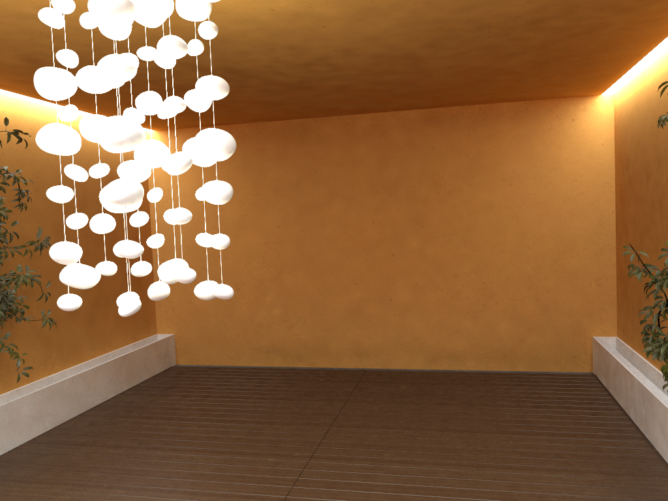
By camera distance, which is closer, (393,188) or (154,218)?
(393,188)

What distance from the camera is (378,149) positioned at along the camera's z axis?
6.72 meters

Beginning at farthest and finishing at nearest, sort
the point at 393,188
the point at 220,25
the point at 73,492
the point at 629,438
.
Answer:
the point at 393,188 → the point at 629,438 → the point at 73,492 → the point at 220,25

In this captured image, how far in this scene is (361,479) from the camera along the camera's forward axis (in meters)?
3.94

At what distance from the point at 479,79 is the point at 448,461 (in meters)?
3.29

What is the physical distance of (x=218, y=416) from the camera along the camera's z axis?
5351 millimetres

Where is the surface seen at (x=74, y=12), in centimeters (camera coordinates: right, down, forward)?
(-145, -133, 323)

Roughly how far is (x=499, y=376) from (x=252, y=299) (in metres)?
3.04

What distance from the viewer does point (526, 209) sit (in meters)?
6.40

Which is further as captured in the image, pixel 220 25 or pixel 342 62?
pixel 342 62

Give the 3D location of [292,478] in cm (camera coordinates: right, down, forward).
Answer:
(-29, 158, 400)

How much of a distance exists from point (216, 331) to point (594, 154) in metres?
4.87

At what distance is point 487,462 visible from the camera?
13.5 ft

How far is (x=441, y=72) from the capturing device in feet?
16.2

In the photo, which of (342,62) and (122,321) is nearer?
(342,62)

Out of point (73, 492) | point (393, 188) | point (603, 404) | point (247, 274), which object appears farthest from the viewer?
point (247, 274)

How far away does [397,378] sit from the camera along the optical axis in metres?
6.39

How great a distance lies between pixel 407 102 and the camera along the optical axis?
6.13m

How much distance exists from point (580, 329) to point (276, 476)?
3.94 metres

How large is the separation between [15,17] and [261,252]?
4.16 metres

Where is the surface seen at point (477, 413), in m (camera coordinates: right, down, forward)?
(1.27, 1.45, 5.15)

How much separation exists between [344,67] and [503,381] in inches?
143

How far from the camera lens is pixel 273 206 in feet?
23.1
